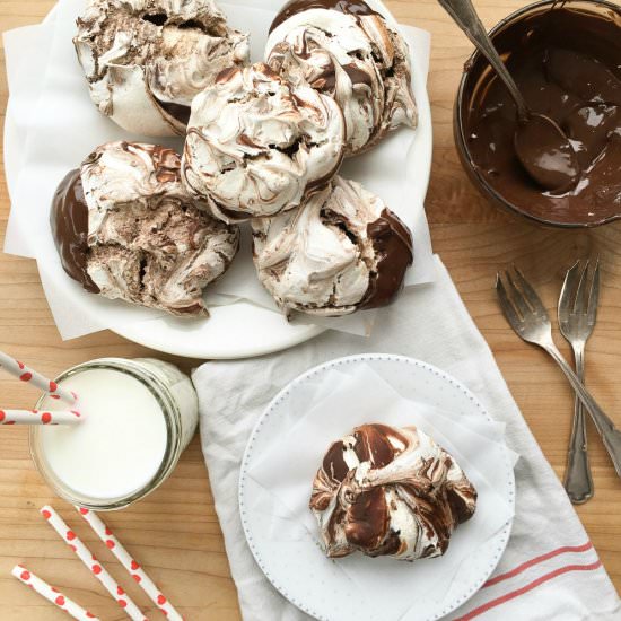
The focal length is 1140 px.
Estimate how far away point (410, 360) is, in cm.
65.3
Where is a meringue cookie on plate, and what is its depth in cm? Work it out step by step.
Pixel: (139, 230)
Edge pixels: (69, 174), (207, 285)
Span in pixels = √((207 - 69)² + (285 - 174)²) = 177 px
True span ≈ 9.5 cm
Depth = focal length · true span / span in pixels = 1140 · 9.5 / 177 = 61.2 cm
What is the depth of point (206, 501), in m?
0.680
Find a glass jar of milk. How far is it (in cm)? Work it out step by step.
Pixel: (116, 431)
Edge pixels: (52, 487), (183, 374)
Span in pixels = √((183 - 52)² + (487 - 374)²) = 173 px
True span ≈ 9.4 cm
Depth = focal length · true span / span in pixels = 1140 · 9.4 / 173 = 61.9 cm
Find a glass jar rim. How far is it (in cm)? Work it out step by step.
Pixel: (171, 436)
Edge pixels: (69, 501), (159, 378)
Span in pixels = √((159 - 69)² + (501 - 378)²) = 152 px
True span ≈ 8.2 cm
Depth = focal length · true span / span in pixels = 1140 · 8.2 / 152 = 61.5 cm
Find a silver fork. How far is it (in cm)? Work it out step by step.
Pixel: (577, 338)
Edge pixels: (577, 503), (579, 261)
Span in pixels = √((579 - 577)² + (503 - 261)²) = 242 px
True span ≈ 14.4 cm
Depth = focal length · true span / span in pixels = 1140 · 14.4 / 242 = 67.8 cm
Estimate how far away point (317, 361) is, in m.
0.665
